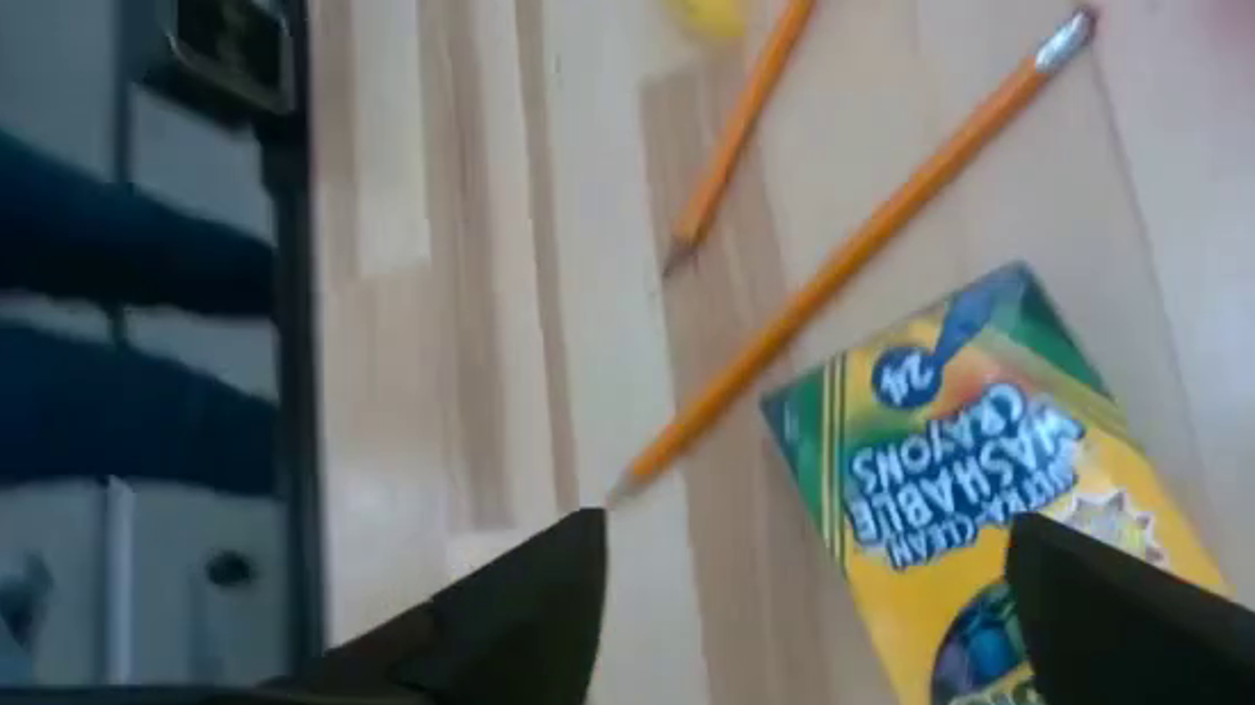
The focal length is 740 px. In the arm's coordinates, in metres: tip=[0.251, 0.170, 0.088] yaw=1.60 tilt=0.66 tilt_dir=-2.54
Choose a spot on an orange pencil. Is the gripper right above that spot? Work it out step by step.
Orange pencil: pixel (1048, 60)
Going straight down, the gripper lands at: (895, 543)
Gap right in the picture ≈ 0.043 m
Gap up in the picture ≈ 0.132 m
Picture right, in the arm's axes = (cos(yaw), sin(yaw)) = (cos(1.60), sin(1.60)) = (-0.029, 1.000)
Picture up, in the arm's axes = (-sin(yaw), cos(yaw)) = (-1.000, -0.029)
Move = gap right × picture right + gap up × picture up = 0.043 × (-0.029, 1.000) + 0.132 × (-1.000, -0.029) = (-0.133, 0.039) m
Goal = tip + move = (0.251, 0.170) + (-0.133, 0.039) = (0.118, 0.209) m
Distance to move = √((-0.133)² + 0.039²) = 0.139 m
Lined up (within 0.02 m)? 0.139 ≥ 0.02, so no
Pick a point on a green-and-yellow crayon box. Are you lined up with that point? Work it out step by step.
Green-and-yellow crayon box: pixel (950, 430)
Going straight down, the gripper lands at: (895, 543)
Gap right in the picture ≈ 0.014 m
Gap up in the picture ≈ 0.026 m
Picture right, in the arm's axes = (cos(yaw), sin(yaw)) = (cos(1.60), sin(1.60)) = (-0.029, 1.000)
Picture up, in the arm's axes = (-sin(yaw), cos(yaw)) = (-1.000, -0.029)
Move = gap right × picture right + gap up × picture up = 0.014 × (-0.029, 1.000) + 0.026 × (-1.000, -0.029) = (-0.026, 0.013) m
Goal = tip + move = (0.251, 0.170) + (-0.026, 0.013) = (0.225, 0.183) m
Distance to move = √((-0.026)² + 0.013²) = 0.029 m
Lined up (within 0.02 m)? 0.029 ≥ 0.02, so no
